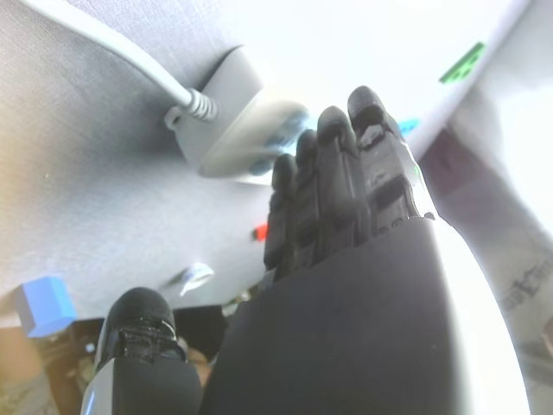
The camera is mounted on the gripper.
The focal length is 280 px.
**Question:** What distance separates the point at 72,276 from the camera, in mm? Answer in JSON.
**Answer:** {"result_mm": 235}

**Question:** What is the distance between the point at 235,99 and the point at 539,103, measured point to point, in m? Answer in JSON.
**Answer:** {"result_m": 0.484}

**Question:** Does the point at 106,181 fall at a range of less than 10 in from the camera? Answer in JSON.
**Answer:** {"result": true}

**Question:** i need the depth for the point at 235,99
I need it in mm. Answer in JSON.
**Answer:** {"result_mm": 140}

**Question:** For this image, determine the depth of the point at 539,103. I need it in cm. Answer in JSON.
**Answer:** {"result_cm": 40.9}

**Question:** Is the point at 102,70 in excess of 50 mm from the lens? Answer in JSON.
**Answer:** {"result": true}

